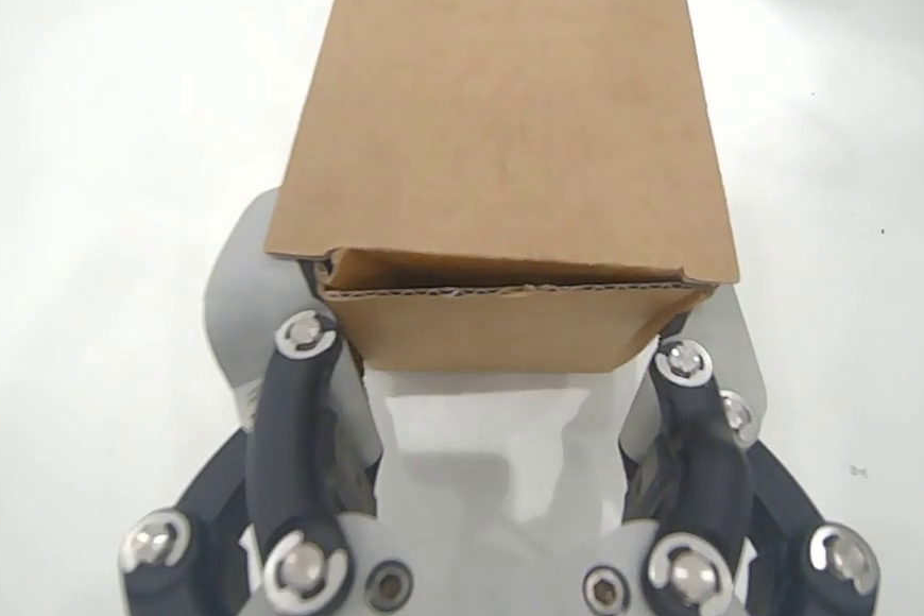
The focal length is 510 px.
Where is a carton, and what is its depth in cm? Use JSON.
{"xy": [501, 134], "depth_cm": 10.0}
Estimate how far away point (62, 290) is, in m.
0.16
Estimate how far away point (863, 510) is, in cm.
15.1
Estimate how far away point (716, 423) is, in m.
0.08
